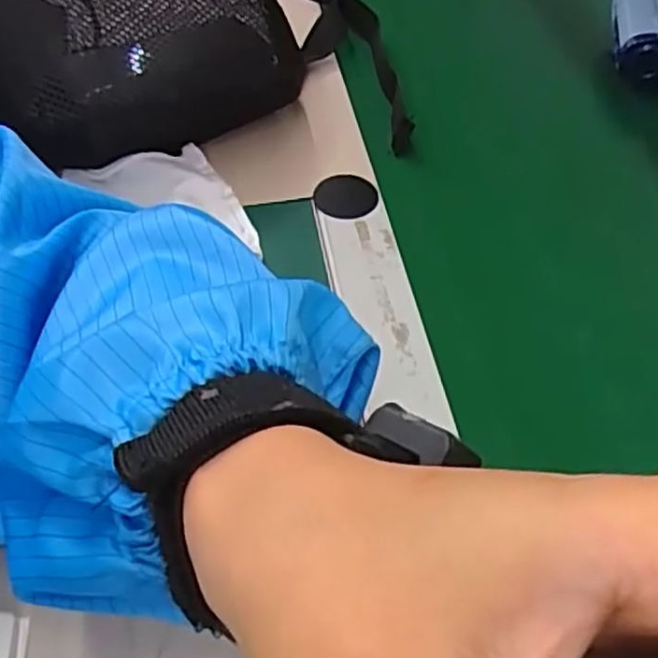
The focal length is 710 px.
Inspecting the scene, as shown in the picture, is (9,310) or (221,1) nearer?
(9,310)

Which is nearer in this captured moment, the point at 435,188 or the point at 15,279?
the point at 15,279

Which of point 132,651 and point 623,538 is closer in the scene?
point 623,538

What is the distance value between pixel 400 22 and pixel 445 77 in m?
0.534

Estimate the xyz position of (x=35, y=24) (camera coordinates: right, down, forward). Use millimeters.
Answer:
(-167, -174, 393)

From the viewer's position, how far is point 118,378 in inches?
7.19

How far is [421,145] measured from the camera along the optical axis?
2.543ft

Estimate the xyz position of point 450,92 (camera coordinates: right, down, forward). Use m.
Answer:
(0.128, -0.250, 0.732)

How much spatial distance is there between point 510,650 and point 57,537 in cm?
13.9

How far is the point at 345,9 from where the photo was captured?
0.525 meters

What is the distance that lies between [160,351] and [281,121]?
0.328 m

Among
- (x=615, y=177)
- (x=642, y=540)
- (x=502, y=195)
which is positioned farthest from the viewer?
(x=502, y=195)

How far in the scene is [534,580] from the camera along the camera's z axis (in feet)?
0.336

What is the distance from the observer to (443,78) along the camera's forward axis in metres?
0.716

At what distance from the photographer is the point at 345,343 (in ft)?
0.699

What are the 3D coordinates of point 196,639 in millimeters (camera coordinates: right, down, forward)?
(-48, 111, 269)

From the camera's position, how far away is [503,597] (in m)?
0.103

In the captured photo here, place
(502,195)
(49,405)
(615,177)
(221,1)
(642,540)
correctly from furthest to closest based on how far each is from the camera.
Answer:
1. (502,195)
2. (615,177)
3. (221,1)
4. (49,405)
5. (642,540)

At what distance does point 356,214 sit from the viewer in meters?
0.415

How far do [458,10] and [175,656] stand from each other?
1138mm

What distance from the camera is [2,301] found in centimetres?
23.6

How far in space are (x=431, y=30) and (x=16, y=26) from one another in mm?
951

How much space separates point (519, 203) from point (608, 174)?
113 millimetres
